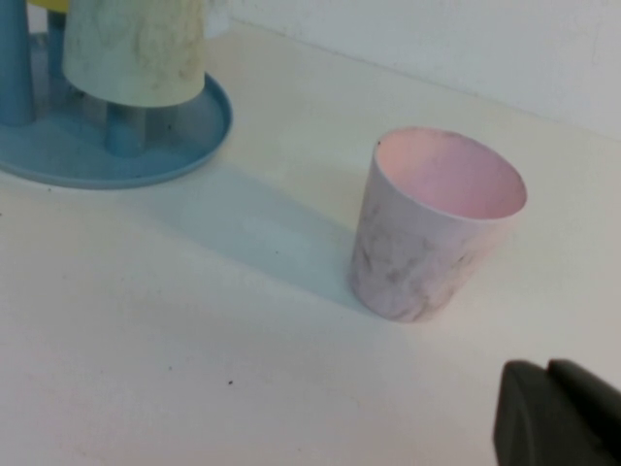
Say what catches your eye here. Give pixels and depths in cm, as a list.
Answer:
- cup (436,223): 25.9 cm

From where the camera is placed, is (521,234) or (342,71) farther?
(342,71)

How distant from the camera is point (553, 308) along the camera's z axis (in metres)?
0.351

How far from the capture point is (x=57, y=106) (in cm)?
39.1

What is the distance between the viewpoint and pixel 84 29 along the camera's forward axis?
0.300 metres

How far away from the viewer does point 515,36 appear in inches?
20.41

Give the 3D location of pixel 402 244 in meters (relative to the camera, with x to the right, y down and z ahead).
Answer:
(0.044, -0.001, 0.276)

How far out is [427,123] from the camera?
0.489 metres

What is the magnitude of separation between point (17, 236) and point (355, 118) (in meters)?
0.267

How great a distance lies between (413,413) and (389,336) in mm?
45

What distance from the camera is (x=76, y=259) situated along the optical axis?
0.993 feet

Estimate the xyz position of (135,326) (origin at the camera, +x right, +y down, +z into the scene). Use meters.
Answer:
(-0.082, 0.038, 0.280)

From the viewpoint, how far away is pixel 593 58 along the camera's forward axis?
511 mm

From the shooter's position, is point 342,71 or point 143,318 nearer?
point 143,318

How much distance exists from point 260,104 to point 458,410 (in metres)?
0.276

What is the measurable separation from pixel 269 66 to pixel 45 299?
299 millimetres

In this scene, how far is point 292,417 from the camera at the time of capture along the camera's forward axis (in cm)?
26.2

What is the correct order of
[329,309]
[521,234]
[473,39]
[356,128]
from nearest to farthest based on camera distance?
[329,309]
[521,234]
[356,128]
[473,39]
